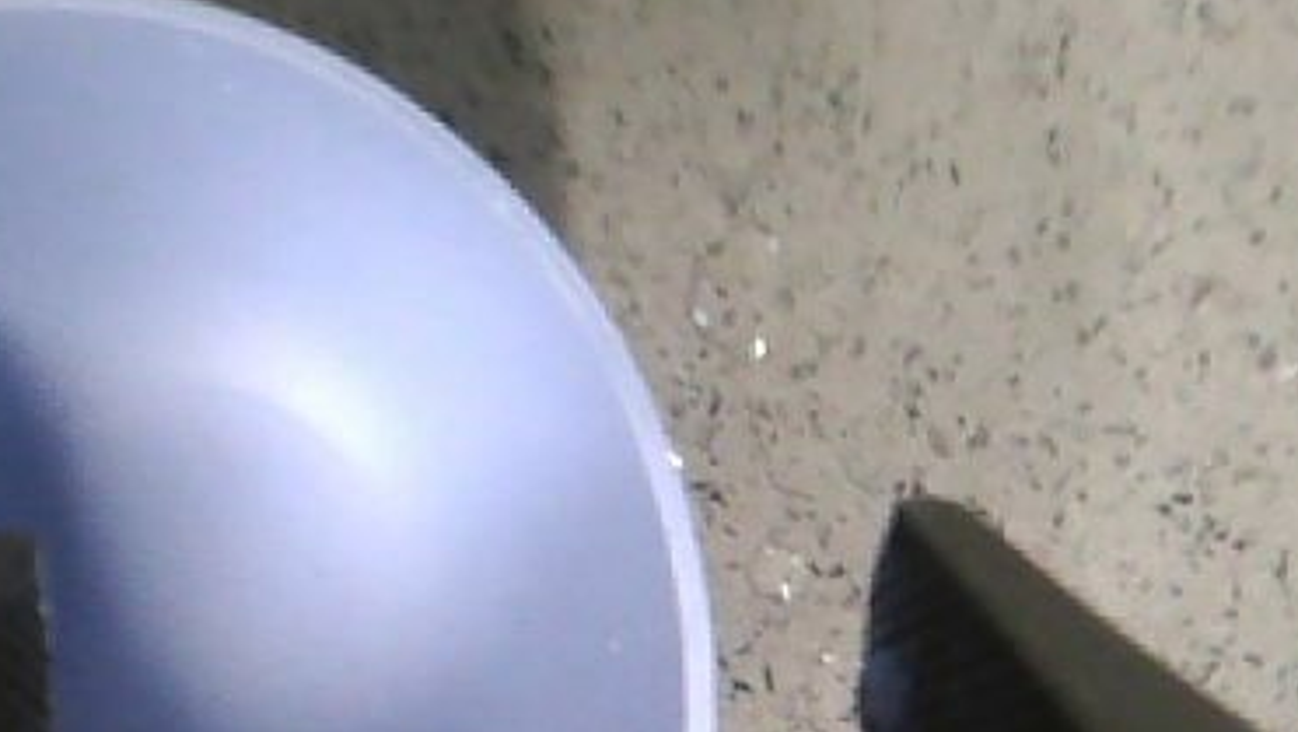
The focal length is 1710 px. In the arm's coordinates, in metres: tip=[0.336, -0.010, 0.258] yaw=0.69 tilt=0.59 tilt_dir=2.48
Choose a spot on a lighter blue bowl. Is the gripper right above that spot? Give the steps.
Lighter blue bowl: pixel (99, 267)
Spot straight below the gripper: (585, 597)
Offset right in the image ≈ -0.068 m
Offset up in the image ≈ 0.047 m
Image right, in the arm's axes = (cos(yaw), sin(yaw)) = (cos(0.69), sin(0.69)) = (0.771, 0.637)
Image up, in the arm's axes = (-sin(yaw), cos(yaw)) = (-0.637, 0.771)
Move = offset right · image right + offset up · image up = -0.068 · (0.771, 0.637) + 0.047 · (-0.637, 0.771) = (-0.082, -0.007) m
New position = tip + move = (0.336, -0.010) + (-0.082, -0.007) = (0.254, -0.017) m
Length of the move = √((-0.082)² + (-0.007)²) = 0.082 m
Lined up (within 0.02 m)? 0.082 ≥ 0.02, so no
